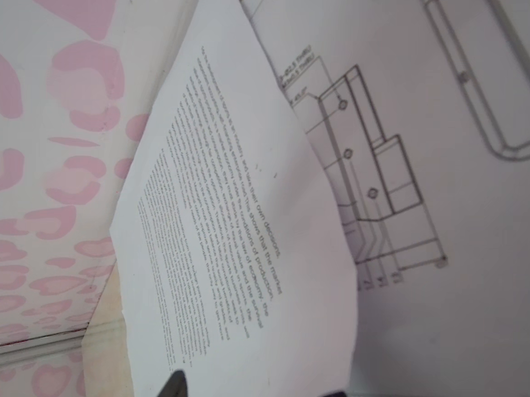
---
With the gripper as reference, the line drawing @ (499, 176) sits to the right.
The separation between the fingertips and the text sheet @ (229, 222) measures 82mm.
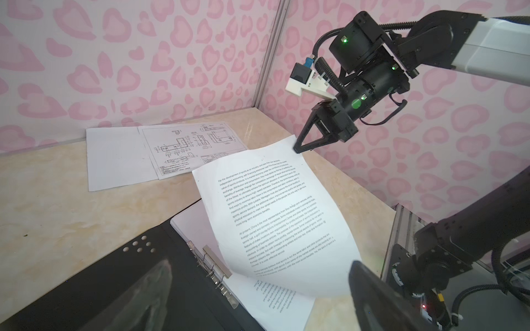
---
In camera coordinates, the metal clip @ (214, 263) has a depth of 324mm.
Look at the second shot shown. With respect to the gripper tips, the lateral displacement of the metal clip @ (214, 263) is 73mm to the left.
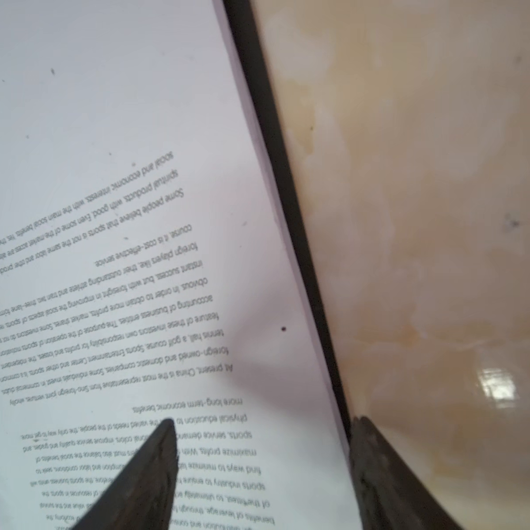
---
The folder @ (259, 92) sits 105mm from the gripper's fingertips.
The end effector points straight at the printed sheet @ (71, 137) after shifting 78mm to the left and 76mm up.
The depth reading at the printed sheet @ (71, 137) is 123mm.
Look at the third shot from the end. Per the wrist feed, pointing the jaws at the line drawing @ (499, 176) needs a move up.
